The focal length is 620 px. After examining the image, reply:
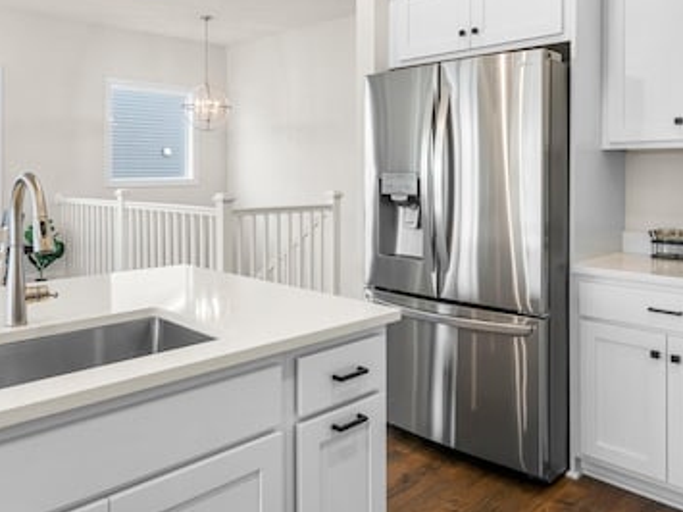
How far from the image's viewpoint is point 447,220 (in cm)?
277

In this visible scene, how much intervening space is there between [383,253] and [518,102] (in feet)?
3.11

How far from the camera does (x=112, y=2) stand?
552 centimetres

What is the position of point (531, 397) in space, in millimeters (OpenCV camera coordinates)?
(752, 556, 2620)

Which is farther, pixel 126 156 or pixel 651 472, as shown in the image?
pixel 126 156

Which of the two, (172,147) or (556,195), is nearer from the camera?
(556,195)

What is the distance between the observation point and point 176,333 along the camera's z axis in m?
1.58

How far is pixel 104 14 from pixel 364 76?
13.3 feet

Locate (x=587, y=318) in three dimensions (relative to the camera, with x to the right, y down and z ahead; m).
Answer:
(1.01, 0.25, 2.69)

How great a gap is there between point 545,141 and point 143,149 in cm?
545

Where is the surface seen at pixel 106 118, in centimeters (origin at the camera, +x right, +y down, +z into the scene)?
(-257, -150, 643)

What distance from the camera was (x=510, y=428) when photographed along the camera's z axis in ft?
8.80

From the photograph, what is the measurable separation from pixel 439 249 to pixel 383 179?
0.45 m

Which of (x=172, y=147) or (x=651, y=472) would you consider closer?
(x=651, y=472)

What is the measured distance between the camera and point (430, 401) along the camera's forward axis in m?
2.92

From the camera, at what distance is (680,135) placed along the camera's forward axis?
2640 mm

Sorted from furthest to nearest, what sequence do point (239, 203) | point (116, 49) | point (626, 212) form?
point (239, 203)
point (116, 49)
point (626, 212)

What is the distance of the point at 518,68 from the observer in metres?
2.50

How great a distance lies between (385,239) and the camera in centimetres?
304

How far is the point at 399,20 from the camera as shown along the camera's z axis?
3.10 metres

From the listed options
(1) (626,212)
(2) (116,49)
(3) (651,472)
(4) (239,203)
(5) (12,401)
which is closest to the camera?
(5) (12,401)

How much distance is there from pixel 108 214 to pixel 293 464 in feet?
13.8

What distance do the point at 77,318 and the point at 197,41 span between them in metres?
6.47
